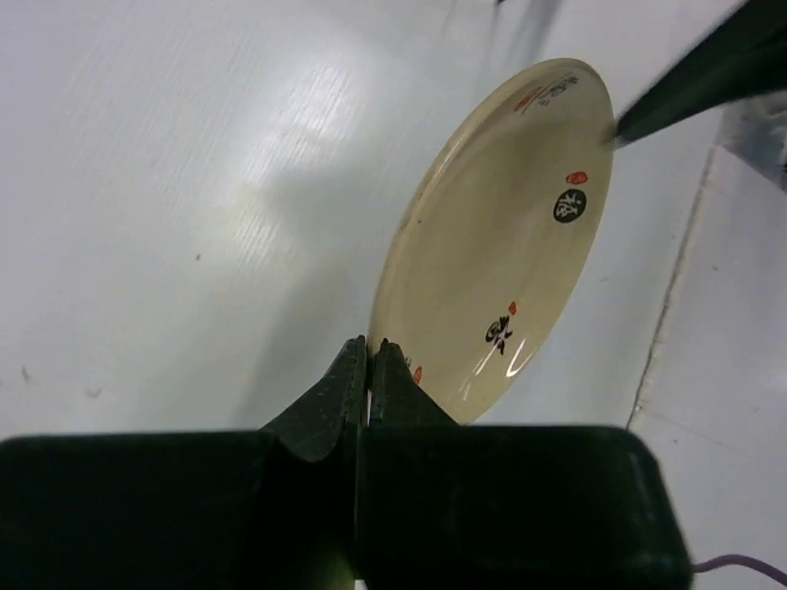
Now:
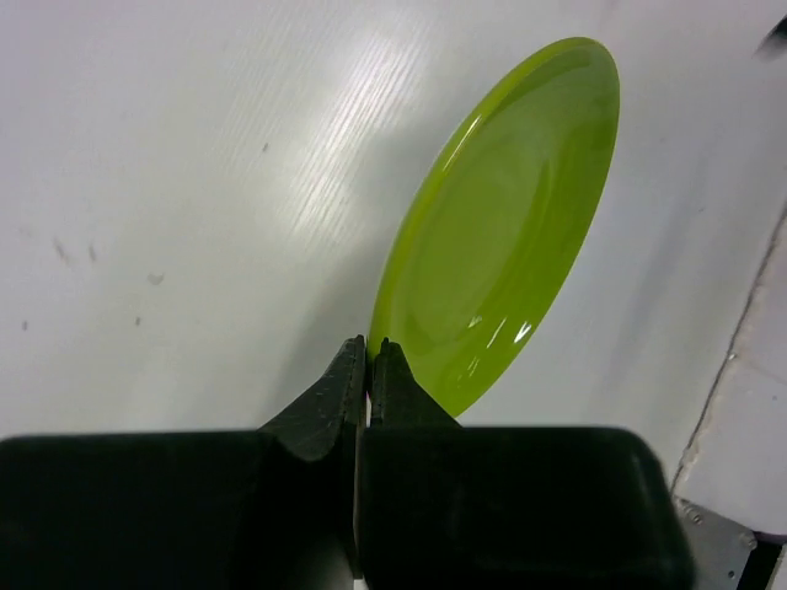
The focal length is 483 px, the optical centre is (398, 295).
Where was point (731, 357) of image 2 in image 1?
[636, 408]
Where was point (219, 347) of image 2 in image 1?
hidden
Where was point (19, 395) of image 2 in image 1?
out of view
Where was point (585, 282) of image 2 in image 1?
hidden
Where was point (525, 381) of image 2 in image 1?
hidden
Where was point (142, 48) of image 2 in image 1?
[69, 172]
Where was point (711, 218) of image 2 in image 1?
[612, 286]
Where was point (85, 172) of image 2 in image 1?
[15, 296]
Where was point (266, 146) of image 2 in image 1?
[198, 257]
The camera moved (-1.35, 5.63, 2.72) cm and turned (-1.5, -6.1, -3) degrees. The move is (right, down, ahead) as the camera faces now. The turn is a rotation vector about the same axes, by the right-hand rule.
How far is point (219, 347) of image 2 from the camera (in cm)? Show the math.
Match in image 1: hidden, so can't triangulate
Depth by eye ≈ 31.2 cm
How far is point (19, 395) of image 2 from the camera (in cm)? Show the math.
Match in image 1: out of view, so can't triangulate
Depth by eye ≈ 28.7 cm
